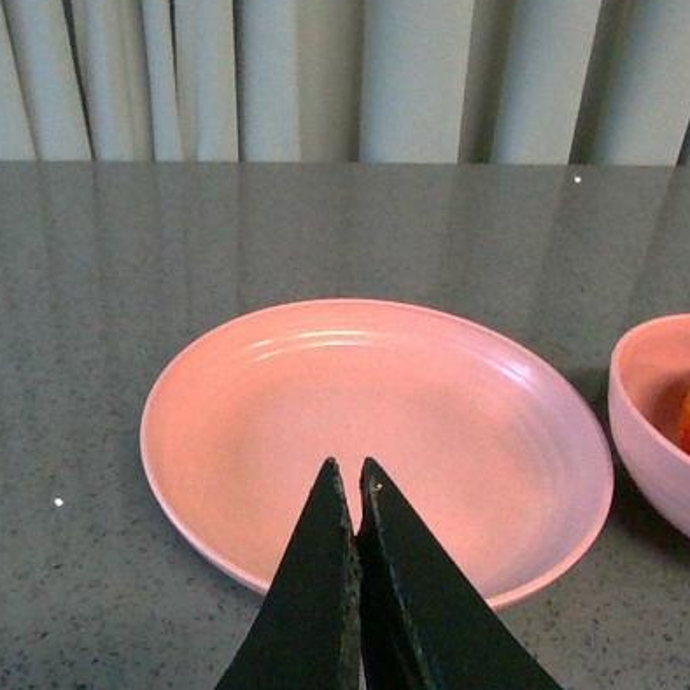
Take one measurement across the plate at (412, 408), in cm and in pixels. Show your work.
Actual span ≈ 18.8 cm
Opposite edges: (141, 434), (611, 465)
Apparent span = sqrt((611 - 141)^2 + (465 - 434)^2) = 471 px
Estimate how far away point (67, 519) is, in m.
0.29
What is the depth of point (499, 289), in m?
0.46
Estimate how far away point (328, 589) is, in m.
0.07
